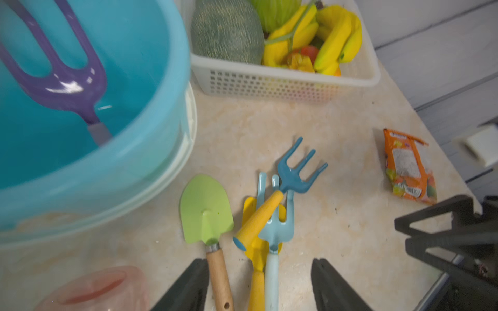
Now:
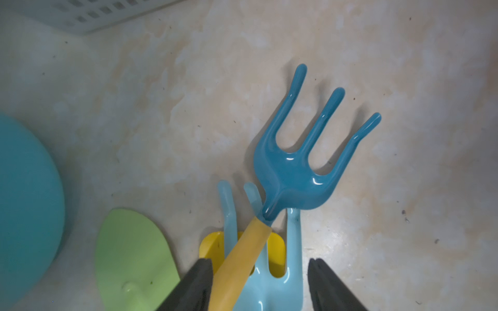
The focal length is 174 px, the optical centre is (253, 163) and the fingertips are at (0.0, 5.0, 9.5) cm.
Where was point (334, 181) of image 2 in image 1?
[309, 186]
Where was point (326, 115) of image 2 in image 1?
[307, 159]
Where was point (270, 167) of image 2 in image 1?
[283, 172]
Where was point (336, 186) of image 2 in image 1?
[309, 189]
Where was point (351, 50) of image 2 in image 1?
[318, 138]
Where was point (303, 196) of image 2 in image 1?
[296, 188]
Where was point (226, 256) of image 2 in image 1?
[257, 209]
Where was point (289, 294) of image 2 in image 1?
[286, 230]
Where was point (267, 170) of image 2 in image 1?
[282, 173]
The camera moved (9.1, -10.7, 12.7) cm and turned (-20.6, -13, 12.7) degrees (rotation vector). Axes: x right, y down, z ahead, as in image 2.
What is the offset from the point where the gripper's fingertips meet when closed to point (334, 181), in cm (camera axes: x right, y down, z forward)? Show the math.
Match in image 1: (309, 186)
Lens distortion: small
With the camera's turn undone = (309, 186) rotated by (20.6, 13, -12.7) degrees = (357, 102)
Shift in y = 102 - 181 = -79 px
Pixels from centre = 102 - 163 = -61 px
Depth = (focal length * move down - pixels from centre * move ahead) / shift = (174 * (-10.7) - (-61) * 12.7) / (-79) = (-1861.8 - (-774.7)) / (-79) = -1087.1 / (-79) = 13.8 cm
Right of the camera = (x - centre x) * depth / focal length = (334 - 253) * 13.8 / 174 = 6.4 cm
Down from the camera = (y - centre y) * depth / focal length = (181 - 163) * 13.8 / 174 = 1.4 cm
From the fingertips = (right, down, depth) - fingertips = (6.4, 1.4, 13.8) - (0.0, 5.0, 9.5) = (6.4, -3.6, 4.3) cm
If I closed now, would that point be between the fingertips? no
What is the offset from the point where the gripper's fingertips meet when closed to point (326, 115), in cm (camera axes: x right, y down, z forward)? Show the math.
Match in image 1: (307, 159)
Lens distortion: small
With the camera's turn undone = (307, 159) rotated by (20.6, 13, -12.7) degrees = (352, 69)
Shift in y = 69 - 115 = -46 px
Pixels from centre = 69 - 163 = -94 px
Depth = (focal length * move down - pixels from centre * move ahead) / shift = (174 * (-10.7) - (-94) * 12.7) / (-46) = (-1861.8 - (-1193.8)) / (-46) = -668 / (-46) = 14.5 cm
Right of the camera: about 6.1 cm
Down from the camera: about -3.7 cm
From the fingertips = (right, down, depth) - fingertips = (6.1, -3.7, 14.5) - (0.0, 5.0, 9.5) = (6.1, -8.7, 5.0) cm
If I closed now, would that point be between the fingertips? no
